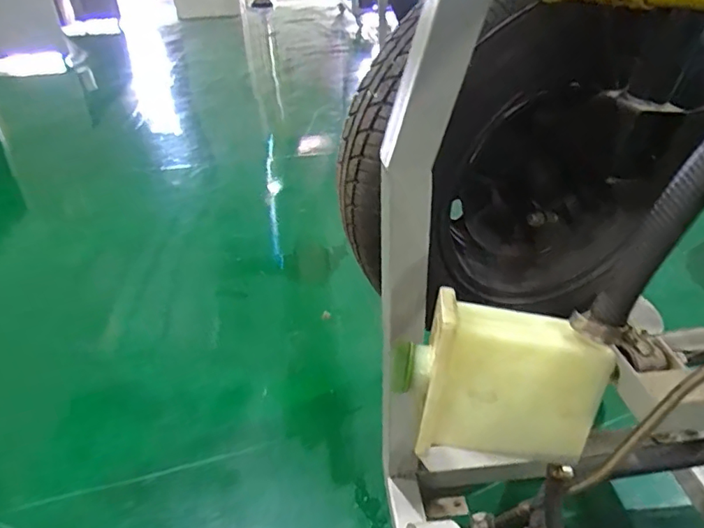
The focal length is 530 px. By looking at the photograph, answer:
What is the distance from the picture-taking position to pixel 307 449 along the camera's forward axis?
0.933 metres

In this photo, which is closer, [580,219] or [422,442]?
[422,442]

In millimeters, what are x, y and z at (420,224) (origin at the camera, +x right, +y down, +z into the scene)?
(65, -37, 503)

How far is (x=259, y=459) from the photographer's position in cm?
91.6

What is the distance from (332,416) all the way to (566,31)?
728mm

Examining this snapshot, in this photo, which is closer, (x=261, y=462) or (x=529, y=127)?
(x=529, y=127)

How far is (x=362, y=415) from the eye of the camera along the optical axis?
0.984m

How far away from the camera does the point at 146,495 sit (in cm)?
85.5

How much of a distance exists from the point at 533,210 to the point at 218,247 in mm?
1190

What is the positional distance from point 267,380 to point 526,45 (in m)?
0.785

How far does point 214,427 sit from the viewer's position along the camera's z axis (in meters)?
0.978

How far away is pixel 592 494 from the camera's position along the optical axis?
814 millimetres

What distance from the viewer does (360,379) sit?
1059mm

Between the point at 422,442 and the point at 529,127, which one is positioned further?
the point at 529,127

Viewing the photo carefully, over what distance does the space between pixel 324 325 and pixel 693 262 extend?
1.014 m

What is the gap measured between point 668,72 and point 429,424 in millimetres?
475

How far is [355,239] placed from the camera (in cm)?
74.4

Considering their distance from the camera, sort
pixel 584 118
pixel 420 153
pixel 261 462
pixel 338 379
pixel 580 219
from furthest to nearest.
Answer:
pixel 338 379 → pixel 261 462 → pixel 580 219 → pixel 584 118 → pixel 420 153

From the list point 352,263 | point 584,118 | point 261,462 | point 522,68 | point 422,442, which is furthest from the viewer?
point 352,263

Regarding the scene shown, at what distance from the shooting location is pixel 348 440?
940mm

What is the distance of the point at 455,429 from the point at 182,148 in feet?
6.355

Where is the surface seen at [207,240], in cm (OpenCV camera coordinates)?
(-48.4, -7.8, 177.0)

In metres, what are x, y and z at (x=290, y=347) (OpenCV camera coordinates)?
(-0.134, 0.183, 1.161)
